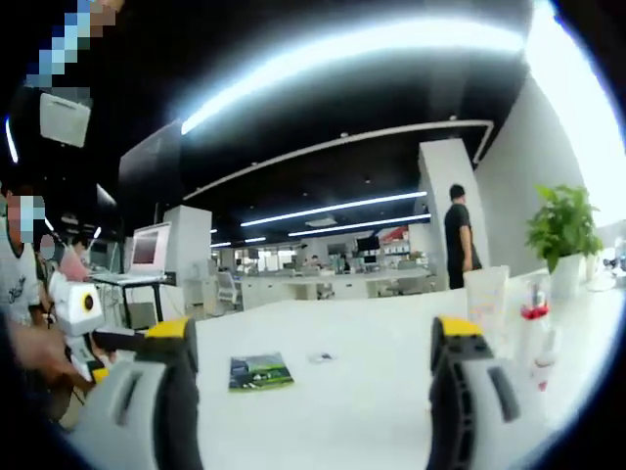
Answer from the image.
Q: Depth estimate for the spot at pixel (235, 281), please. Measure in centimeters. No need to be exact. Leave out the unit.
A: 334
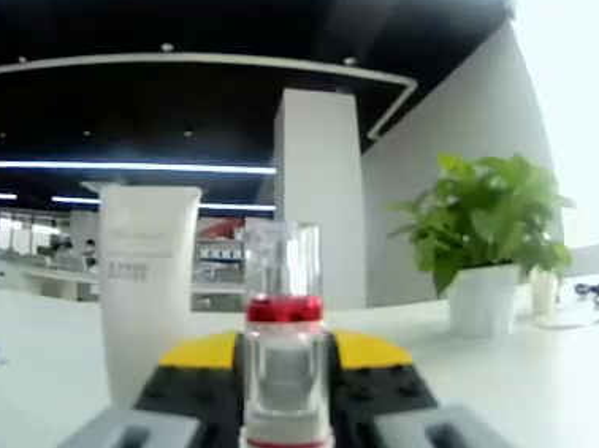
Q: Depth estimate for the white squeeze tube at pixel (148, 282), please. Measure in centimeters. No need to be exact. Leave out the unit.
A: 15
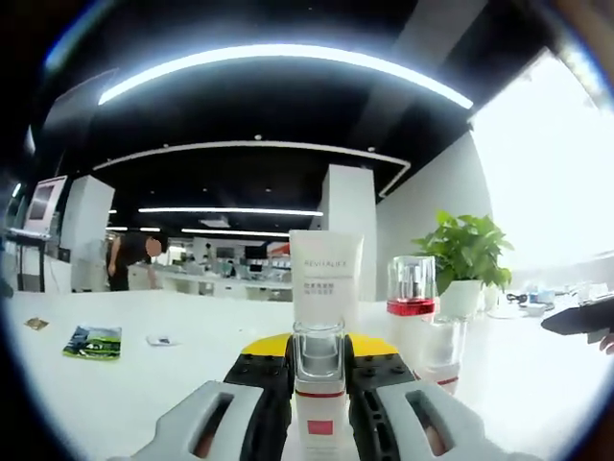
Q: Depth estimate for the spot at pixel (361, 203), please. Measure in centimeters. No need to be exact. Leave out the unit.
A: 299
